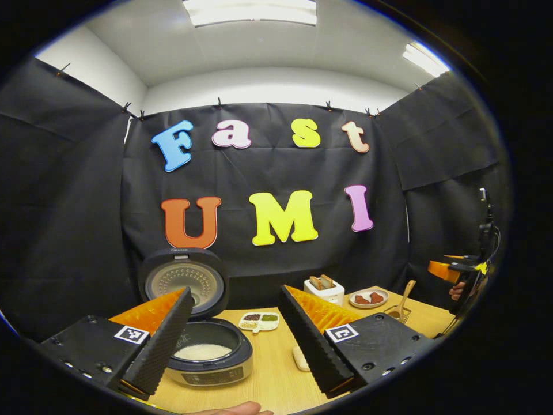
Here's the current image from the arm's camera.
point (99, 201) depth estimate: 54.7 centimeters
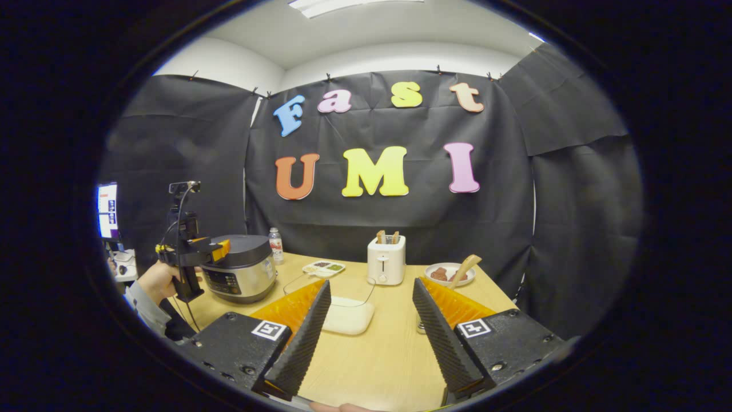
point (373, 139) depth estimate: 95.4 centimeters
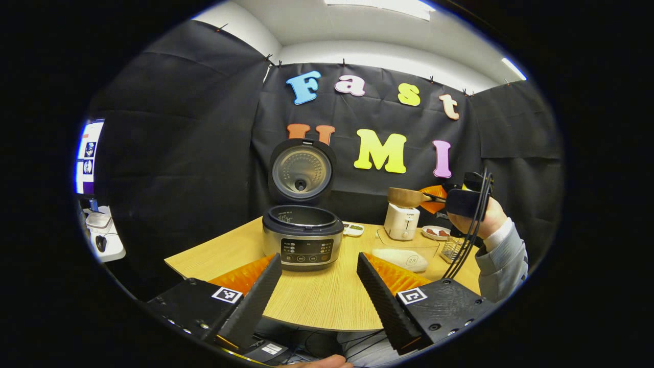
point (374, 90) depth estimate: 91.4 centimeters
